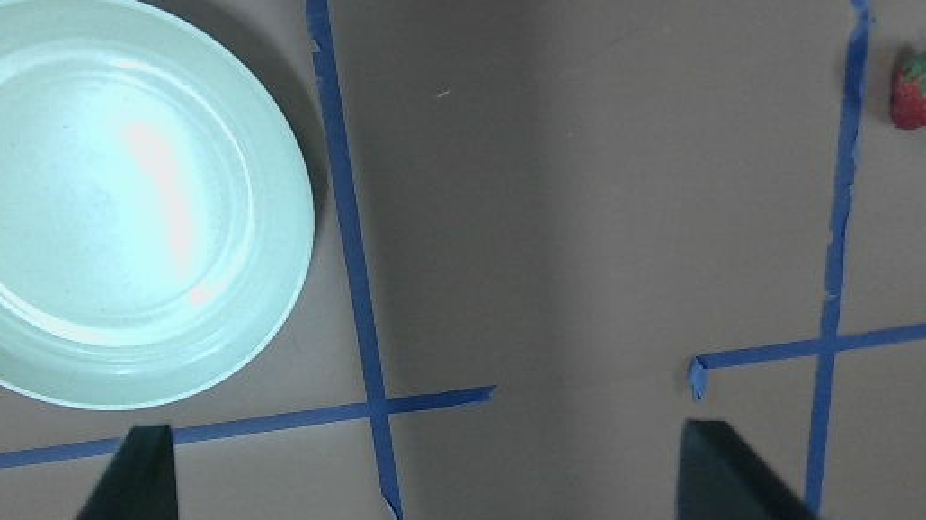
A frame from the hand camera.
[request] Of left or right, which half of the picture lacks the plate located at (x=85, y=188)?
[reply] right
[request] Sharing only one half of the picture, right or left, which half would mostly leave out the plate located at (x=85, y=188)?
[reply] right
